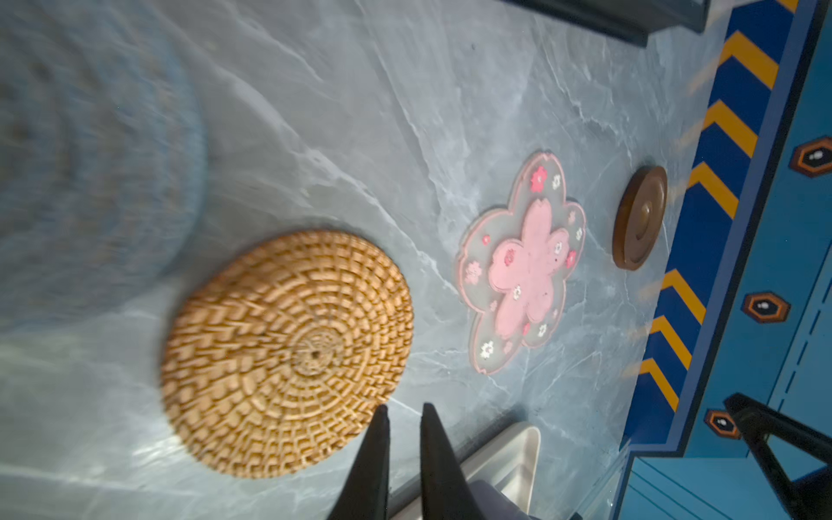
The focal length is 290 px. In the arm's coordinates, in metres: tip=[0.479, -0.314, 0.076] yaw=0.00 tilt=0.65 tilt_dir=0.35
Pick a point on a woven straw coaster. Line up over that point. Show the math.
Woven straw coaster: at (287, 352)
Where the gripper would land: (336, 346)
Error right in the picture ≈ -0.022 m
Error up in the picture ≈ 0.005 m, after correcting for the viewing angle (in raw pixels, the point is below the landing spot)
Picture right, in the arm's axes = (cos(yaw), sin(yaw)) = (cos(0.00), sin(0.00)) = (1.000, 0.000)
Picture up, in the arm's axes = (-sin(yaw), cos(yaw)) = (0.000, 1.000)
Move = error right × picture right + error up × picture up = -0.022 × (1.000, 0.000) + 0.005 × (0.000, 1.000) = (-0.022, 0.005) m
Target = tip + move = (0.479, -0.314) + (-0.022, 0.005) = (0.457, -0.309) m
Distance to move = √((-0.022)² + 0.005²) = 0.023 m
Lined up before the move (within 0.02 m)? 0.023 ≥ 0.02, so no
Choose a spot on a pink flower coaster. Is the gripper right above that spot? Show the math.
Pink flower coaster: at (524, 241)
Where the gripper would land: (336, 346)
Error right in the picture ≈ 0.145 m
Error up in the picture ≈ 0.028 m
Picture right, in the arm's axes = (cos(yaw), sin(yaw)) = (cos(0.00), sin(0.00)) = (1.000, 0.000)
Picture up, in the arm's axes = (-sin(yaw), cos(yaw)) = (0.000, 1.000)
Move = error right × picture right + error up × picture up = 0.145 × (1.000, 0.000) + 0.028 × (0.000, 1.000) = (0.145, 0.028) m
Target = tip + move = (0.479, -0.314) + (0.145, 0.028) = (0.624, -0.286) m
Distance to move = √(0.145² + 0.028²) = 0.148 m
Lined up (within 0.02 m)? 0.148 ≥ 0.02, so no
